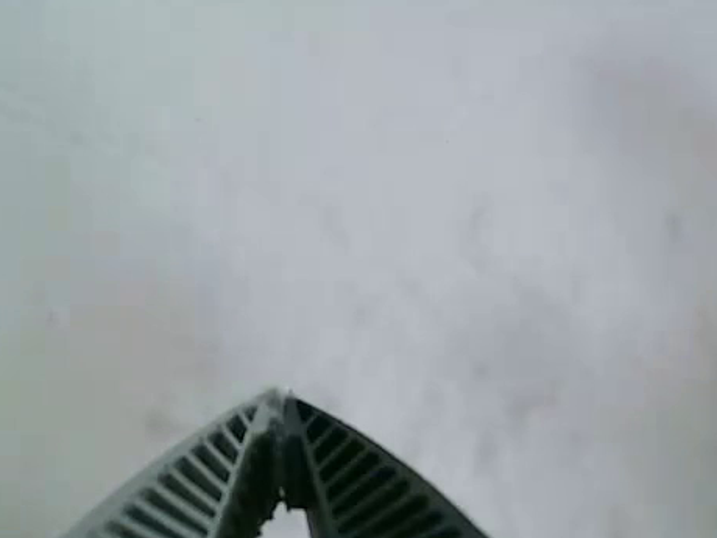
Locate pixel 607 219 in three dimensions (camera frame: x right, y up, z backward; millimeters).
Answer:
(68, 14, -201)

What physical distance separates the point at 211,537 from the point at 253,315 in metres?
0.10

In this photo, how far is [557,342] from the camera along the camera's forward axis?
189 mm

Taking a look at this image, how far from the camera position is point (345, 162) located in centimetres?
20.2

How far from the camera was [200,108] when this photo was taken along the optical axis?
0.20m

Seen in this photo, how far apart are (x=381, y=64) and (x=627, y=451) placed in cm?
12.5

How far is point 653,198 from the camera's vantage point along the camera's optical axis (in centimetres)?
20.3

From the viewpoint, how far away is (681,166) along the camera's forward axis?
20.7 cm

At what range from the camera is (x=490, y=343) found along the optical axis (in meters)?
0.19

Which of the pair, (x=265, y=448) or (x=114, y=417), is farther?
(x=114, y=417)

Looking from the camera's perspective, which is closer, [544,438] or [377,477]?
[377,477]

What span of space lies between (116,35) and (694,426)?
0.635ft

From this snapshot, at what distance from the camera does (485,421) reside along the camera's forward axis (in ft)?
0.60

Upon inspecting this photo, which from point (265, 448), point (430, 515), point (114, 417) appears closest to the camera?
point (430, 515)

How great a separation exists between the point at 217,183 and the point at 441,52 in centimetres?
7.8

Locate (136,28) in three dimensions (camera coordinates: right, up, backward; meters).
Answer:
(-0.067, 0.073, -0.212)

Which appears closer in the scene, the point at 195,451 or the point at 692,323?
the point at 195,451

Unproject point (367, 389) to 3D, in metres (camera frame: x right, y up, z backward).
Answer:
(0.002, -0.031, -0.183)

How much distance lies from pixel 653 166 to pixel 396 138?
72 mm

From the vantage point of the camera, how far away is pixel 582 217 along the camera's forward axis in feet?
0.66

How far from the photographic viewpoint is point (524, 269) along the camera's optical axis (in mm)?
195

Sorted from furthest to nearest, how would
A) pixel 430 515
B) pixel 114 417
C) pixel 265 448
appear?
pixel 114 417, pixel 265 448, pixel 430 515

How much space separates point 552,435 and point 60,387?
0.13 meters
